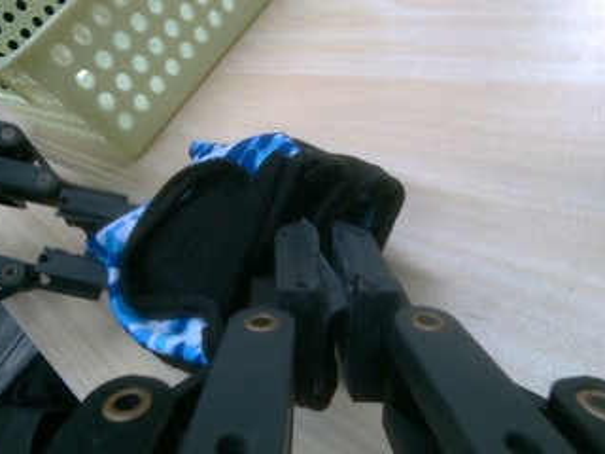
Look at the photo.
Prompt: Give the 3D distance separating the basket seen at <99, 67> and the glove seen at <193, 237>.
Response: 0.155 m

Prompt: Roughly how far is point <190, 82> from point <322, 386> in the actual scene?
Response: 0.229 m

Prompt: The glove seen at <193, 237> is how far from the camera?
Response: 0.114 m

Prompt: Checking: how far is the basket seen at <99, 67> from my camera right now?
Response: 0.214 m

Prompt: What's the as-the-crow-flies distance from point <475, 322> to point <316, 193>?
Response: 0.061 m

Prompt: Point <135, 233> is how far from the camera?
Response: 0.120 m

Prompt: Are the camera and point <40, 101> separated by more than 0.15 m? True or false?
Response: true

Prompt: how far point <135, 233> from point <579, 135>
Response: 0.146 m

